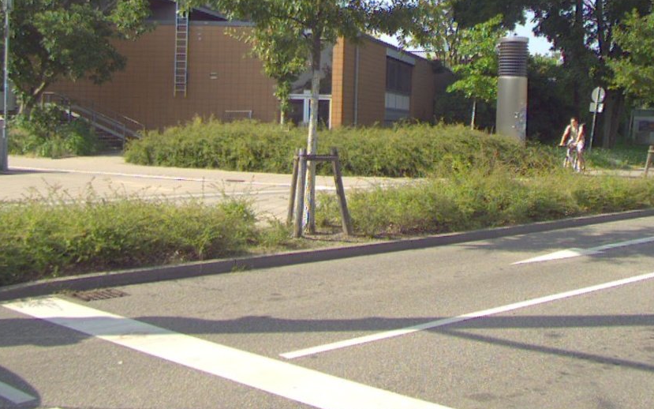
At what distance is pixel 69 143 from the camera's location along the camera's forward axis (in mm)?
25666

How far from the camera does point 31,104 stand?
28109mm

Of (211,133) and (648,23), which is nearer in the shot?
(648,23)

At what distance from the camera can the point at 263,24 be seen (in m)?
10.7

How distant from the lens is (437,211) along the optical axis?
1203cm

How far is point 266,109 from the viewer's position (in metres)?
30.5

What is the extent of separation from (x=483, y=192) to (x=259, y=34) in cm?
442

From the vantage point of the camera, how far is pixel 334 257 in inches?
379

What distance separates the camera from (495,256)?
32.5 ft

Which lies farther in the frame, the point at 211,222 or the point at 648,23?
the point at 648,23

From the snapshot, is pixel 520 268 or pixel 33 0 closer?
pixel 520 268

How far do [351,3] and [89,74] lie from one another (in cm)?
1916

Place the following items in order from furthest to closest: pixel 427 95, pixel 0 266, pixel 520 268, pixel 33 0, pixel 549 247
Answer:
pixel 427 95, pixel 33 0, pixel 549 247, pixel 520 268, pixel 0 266

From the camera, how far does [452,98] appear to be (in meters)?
45.5

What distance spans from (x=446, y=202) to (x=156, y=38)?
21.7 metres

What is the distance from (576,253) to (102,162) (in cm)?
1626

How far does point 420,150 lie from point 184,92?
39.5ft

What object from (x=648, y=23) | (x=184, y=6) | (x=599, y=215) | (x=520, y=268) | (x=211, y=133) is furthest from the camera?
(x=211, y=133)

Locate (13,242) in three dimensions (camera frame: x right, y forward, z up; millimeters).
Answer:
(-3242, 7955, -375)

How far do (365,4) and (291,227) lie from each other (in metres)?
3.15

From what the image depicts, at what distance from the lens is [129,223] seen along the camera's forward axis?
8.27 metres

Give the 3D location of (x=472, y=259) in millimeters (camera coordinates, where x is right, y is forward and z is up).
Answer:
(1747, 9670, -625)

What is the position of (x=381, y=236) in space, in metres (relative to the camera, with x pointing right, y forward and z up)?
(0.74, 10.95, -0.41)
